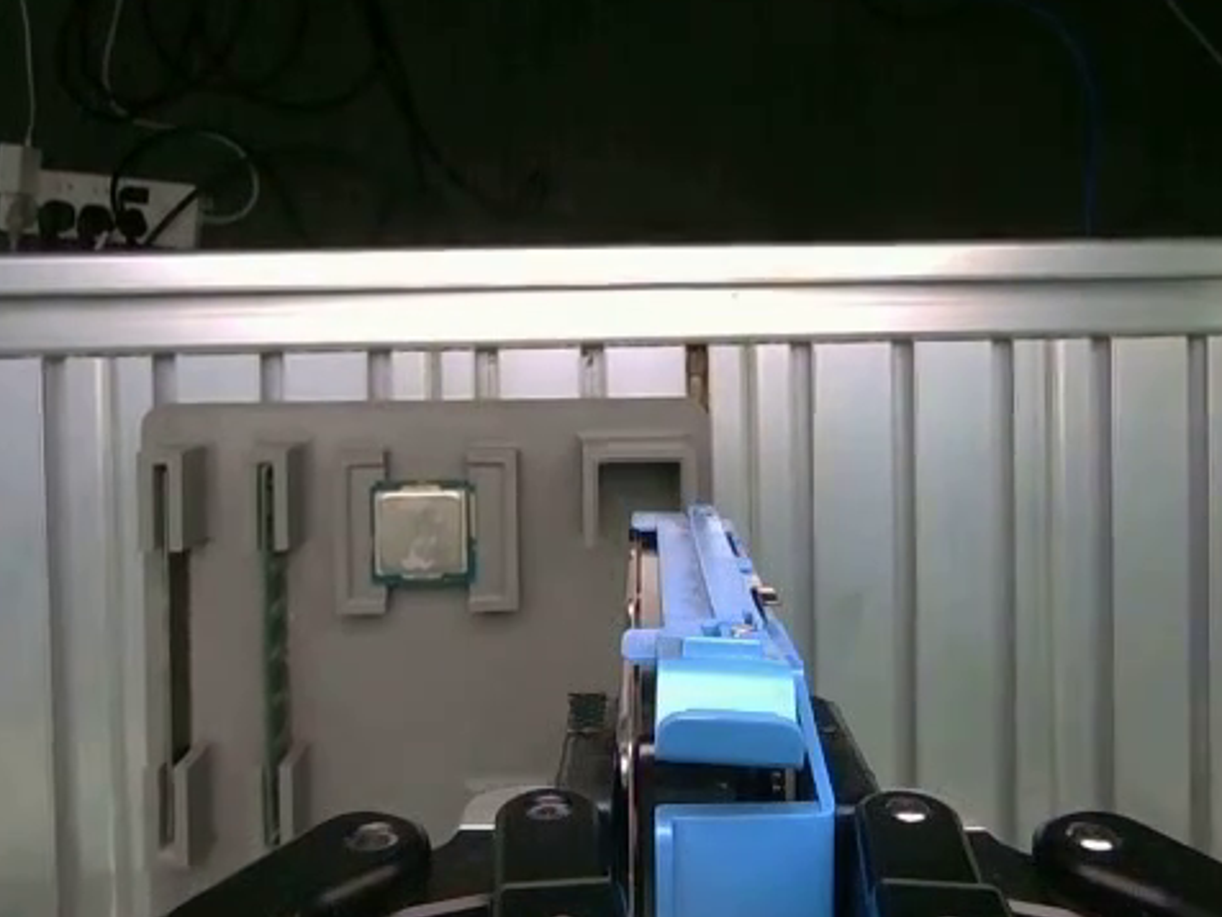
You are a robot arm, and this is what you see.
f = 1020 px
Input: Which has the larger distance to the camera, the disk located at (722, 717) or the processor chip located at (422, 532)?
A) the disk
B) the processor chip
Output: B
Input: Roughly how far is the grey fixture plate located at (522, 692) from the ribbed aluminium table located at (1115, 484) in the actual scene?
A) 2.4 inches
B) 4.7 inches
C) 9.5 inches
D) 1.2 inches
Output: C
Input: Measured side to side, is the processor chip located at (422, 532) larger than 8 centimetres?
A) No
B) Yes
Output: A
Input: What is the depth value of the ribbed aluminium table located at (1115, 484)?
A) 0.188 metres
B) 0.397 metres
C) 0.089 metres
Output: B
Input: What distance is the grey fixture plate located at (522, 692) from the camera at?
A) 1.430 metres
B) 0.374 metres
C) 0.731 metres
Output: B
